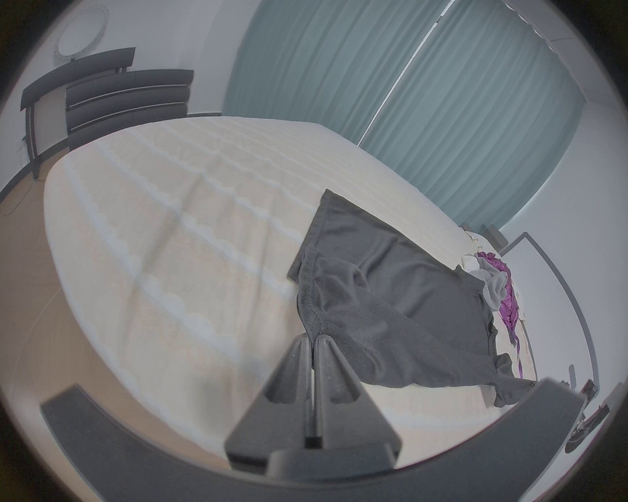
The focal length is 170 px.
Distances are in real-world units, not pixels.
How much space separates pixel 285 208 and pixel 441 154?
1.645 meters

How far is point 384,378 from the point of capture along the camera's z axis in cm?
14.2

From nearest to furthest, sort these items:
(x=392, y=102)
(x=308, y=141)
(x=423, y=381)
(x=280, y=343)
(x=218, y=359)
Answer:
(x=218, y=359) < (x=280, y=343) < (x=423, y=381) < (x=308, y=141) < (x=392, y=102)

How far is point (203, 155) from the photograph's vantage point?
0.249 m

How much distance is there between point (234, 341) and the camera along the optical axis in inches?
4.65

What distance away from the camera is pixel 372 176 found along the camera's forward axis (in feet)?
2.094

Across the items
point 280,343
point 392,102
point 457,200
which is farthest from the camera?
point 457,200

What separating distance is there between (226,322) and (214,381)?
4.7cm

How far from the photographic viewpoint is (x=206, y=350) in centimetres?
10.4

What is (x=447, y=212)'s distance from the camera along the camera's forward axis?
140.4cm

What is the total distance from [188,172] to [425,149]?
66.08 inches

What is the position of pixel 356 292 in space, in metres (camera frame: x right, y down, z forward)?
(0.049, 0.048, 0.189)

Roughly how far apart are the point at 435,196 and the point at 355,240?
1.628 metres

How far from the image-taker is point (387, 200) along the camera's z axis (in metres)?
0.510

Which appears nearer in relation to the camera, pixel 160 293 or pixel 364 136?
pixel 160 293

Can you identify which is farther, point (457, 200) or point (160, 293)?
point (457, 200)

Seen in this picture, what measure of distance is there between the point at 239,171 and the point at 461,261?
30.11 inches

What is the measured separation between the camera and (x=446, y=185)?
126.5 centimetres

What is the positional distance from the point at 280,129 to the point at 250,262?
24.40 inches

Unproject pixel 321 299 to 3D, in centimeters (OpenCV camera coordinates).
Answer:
(0.8, 4.8, 16.4)

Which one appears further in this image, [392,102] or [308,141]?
[392,102]

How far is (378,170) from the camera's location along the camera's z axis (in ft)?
2.595

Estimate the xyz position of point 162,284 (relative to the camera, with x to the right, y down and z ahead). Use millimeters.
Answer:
(-130, 28, 115)
